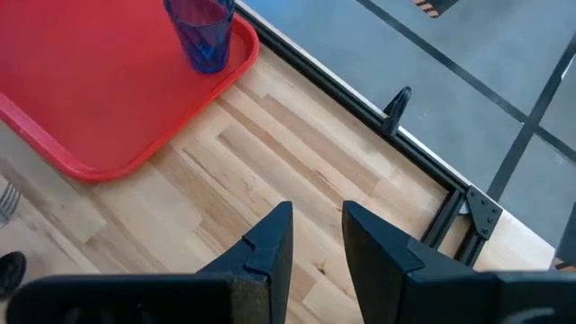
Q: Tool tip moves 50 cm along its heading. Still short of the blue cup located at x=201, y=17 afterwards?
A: nope
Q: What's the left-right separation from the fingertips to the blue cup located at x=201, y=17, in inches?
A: left by 5.9 in
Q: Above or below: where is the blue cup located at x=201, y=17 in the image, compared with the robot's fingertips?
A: above
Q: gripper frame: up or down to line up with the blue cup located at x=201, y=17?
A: up
